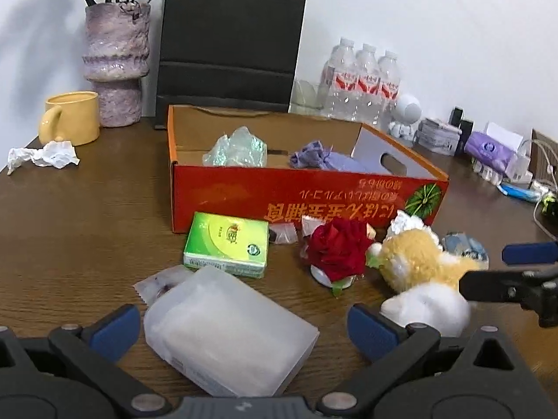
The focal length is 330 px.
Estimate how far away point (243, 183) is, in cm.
28.5
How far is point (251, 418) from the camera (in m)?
0.055
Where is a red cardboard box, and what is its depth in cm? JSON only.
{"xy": [308, 200], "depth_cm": 31.0}
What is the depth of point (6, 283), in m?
0.214
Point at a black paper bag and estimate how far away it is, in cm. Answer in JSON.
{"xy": [229, 34], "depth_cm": 50.7}
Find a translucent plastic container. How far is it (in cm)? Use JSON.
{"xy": [231, 336], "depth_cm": 16.6}
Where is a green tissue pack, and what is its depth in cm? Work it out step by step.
Location: (227, 244)
Edges: (186, 239), (267, 251)
Apparent span = √((267 - 186)² + (251 - 239)²) = 82 px
Actual span ≈ 6.6 cm
Distance from the camera = focal length × actual span / apparent span = 330 × 6.6 / 82 = 26.6 cm
